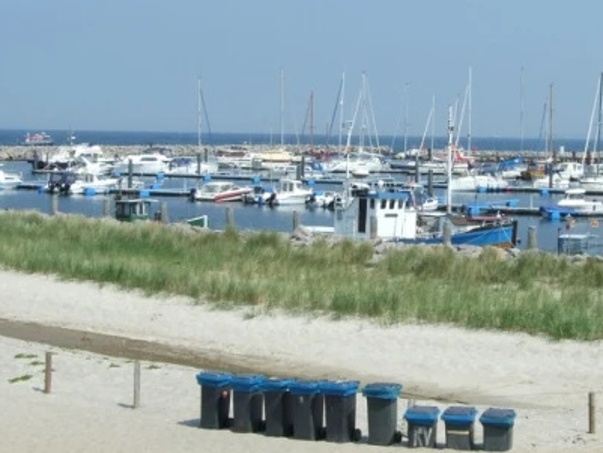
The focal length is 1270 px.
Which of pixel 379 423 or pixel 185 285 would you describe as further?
pixel 185 285

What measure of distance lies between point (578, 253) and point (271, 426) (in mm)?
25394

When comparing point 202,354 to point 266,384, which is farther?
point 202,354

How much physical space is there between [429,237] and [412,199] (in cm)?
835

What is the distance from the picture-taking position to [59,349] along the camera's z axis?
78.5 feet

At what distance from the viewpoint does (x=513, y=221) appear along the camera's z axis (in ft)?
162

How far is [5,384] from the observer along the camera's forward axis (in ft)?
67.0

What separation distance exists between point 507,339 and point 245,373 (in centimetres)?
501

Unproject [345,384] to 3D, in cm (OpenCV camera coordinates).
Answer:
(56, 202, 1632)

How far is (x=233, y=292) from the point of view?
28.7 meters

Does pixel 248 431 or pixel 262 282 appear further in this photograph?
pixel 262 282

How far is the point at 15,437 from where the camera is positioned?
16.4 meters

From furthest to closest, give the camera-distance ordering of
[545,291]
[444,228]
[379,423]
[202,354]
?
1. [444,228]
2. [545,291]
3. [202,354]
4. [379,423]

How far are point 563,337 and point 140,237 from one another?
66.3 ft

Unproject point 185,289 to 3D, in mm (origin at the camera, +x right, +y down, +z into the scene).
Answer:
(-2673, 1458, 29773)

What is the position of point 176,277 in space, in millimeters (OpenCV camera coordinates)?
(-2958, 1209, 30550)

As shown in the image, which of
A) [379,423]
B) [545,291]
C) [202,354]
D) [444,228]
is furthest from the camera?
[444,228]

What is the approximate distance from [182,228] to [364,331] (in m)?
22.9

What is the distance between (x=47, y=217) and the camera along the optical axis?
49442mm

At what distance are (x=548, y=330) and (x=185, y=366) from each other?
6.73 m

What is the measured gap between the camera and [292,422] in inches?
651

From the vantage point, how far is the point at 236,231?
140 ft

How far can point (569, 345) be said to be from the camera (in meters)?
22.8
